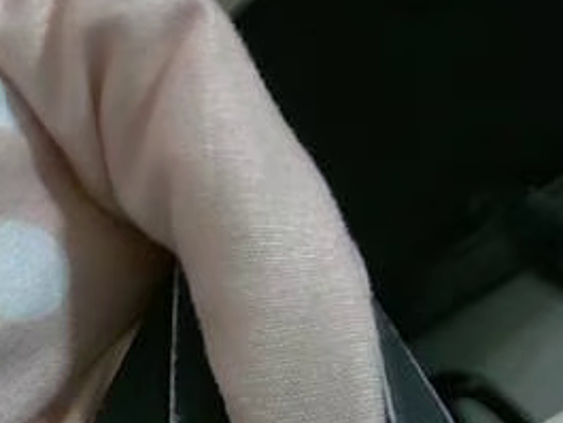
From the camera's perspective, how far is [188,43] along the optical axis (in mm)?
86

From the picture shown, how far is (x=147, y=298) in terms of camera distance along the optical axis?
98mm

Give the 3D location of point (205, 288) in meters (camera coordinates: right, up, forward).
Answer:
(-0.007, -0.007, 0.075)

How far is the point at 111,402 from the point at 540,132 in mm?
906

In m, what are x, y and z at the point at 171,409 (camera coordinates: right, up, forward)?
(-0.009, -0.016, 0.072)

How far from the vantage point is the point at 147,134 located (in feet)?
0.277

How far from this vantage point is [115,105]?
89mm

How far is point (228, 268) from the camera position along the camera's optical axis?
2.89 inches

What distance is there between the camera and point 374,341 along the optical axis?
0.073 meters

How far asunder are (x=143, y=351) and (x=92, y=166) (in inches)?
0.98

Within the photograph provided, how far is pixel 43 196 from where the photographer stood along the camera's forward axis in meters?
0.094

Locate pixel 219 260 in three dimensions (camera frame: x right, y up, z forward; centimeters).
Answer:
(-0.5, -0.4, 7.4)

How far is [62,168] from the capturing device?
0.098 metres

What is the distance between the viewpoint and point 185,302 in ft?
0.268

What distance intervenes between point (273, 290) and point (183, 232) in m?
0.011
